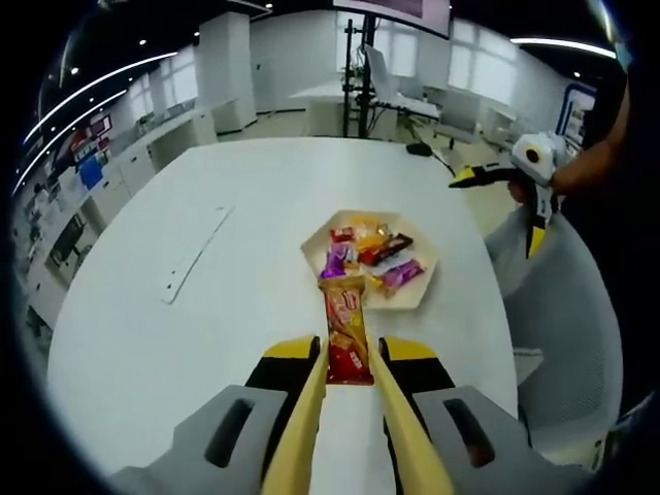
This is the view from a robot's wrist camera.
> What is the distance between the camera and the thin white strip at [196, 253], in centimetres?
36.8 centimetres
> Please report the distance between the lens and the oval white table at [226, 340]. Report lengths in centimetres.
25.7 centimetres
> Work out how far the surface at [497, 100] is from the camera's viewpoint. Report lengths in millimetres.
2964 millimetres
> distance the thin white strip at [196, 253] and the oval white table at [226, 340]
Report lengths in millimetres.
210 millimetres
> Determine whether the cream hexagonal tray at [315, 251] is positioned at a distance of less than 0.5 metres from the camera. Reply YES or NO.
YES
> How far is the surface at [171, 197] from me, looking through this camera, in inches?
20.5 inches
